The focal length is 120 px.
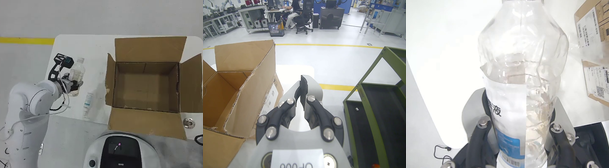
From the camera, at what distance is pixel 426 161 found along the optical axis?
1316 millimetres

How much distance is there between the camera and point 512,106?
78mm

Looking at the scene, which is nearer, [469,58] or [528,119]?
[528,119]

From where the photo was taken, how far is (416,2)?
36.8cm

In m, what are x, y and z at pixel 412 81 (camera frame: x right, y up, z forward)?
(-0.943, 0.027, 1.246)

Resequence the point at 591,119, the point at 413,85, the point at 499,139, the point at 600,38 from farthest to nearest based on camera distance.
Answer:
1. the point at 413,85
2. the point at 591,119
3. the point at 600,38
4. the point at 499,139

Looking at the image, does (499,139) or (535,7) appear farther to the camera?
(499,139)

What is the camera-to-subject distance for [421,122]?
1272 millimetres

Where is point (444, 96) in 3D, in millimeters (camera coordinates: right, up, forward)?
(-206, -40, 405)

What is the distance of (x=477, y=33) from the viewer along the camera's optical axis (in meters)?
0.357

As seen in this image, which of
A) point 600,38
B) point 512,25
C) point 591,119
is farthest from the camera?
point 591,119

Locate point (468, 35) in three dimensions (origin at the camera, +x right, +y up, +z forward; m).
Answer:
(-0.109, 0.135, 0.362)

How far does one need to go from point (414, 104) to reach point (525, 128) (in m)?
1.543

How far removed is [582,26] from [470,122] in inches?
12.80

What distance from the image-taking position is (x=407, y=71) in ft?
4.087

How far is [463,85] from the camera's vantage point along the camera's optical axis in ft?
1.278

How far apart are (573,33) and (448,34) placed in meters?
0.353

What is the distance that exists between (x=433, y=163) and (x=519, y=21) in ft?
5.834

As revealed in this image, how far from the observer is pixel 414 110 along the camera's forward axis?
1276 mm

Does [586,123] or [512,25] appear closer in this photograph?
[512,25]

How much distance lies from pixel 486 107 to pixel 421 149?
1.694 metres

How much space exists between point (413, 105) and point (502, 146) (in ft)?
5.032

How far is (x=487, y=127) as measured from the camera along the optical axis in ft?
0.289
